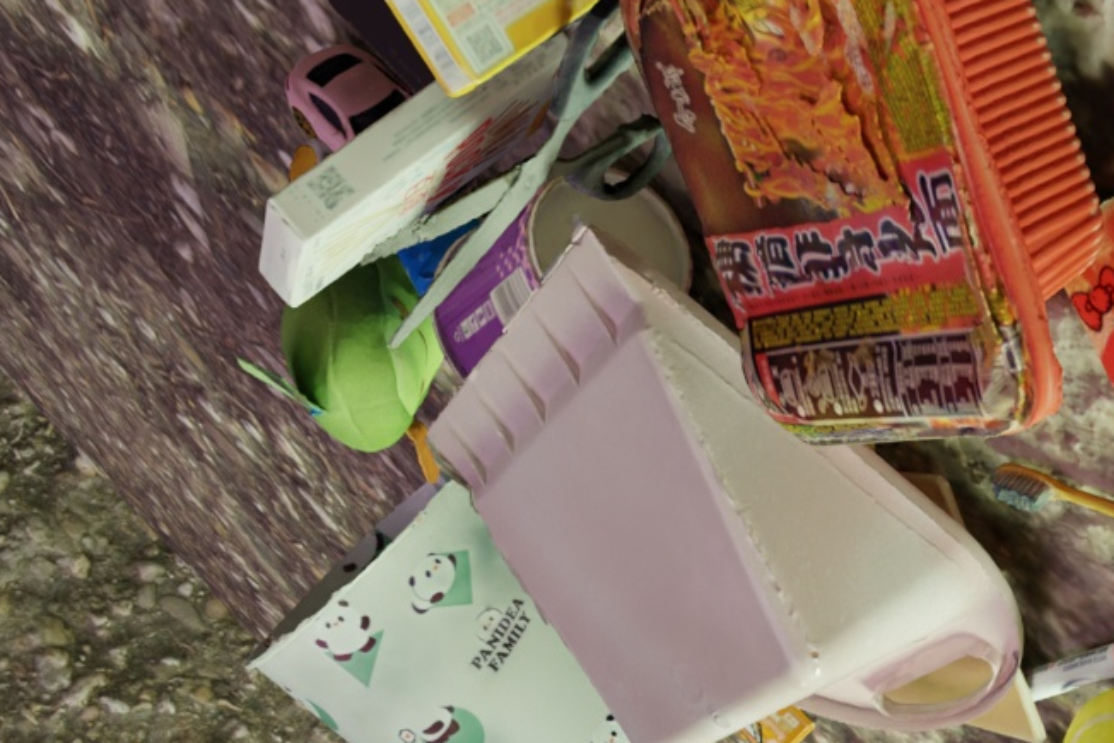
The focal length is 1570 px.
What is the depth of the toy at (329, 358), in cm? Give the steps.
Edges: (374, 262), (374, 453)
Real size: about 11.5 cm
Apparent size = 453 - 262 = 191 px
Depth = focal length * real size / apparent size = 1570 * 11.5 / 191 = 94.5 cm
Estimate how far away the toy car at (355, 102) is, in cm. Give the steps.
Edges: (289, 175), (407, 86)
Real size: about 7.9 cm
Apparent size = sqrt((407 - 289)^2 + (175 - 86)^2) = 148 px
Depth = focal length * real size / apparent size = 1570 * 7.9 / 148 = 83.8 cm
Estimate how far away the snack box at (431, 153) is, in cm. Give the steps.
Edges: (257, 266), (566, 44)
Real size: about 17.1 cm
Apparent size = sqrt((566 - 257)^2 + (266 - 44)^2) = 380 px
Depth = focal length * real size / apparent size = 1570 * 17.1 / 380 = 70.7 cm
